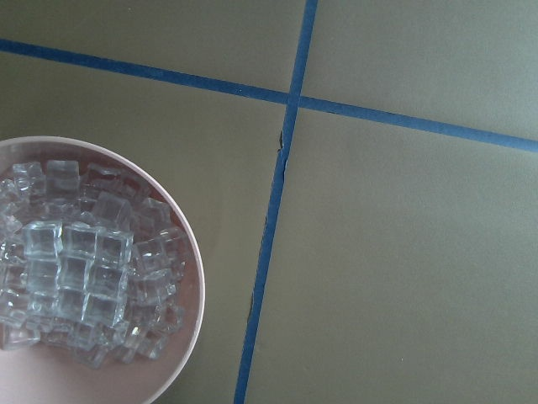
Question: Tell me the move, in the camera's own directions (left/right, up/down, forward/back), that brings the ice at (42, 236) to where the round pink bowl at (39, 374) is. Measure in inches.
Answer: left 0 inches, down 4 inches, forward 0 inches

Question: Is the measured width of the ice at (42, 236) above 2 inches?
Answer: nope

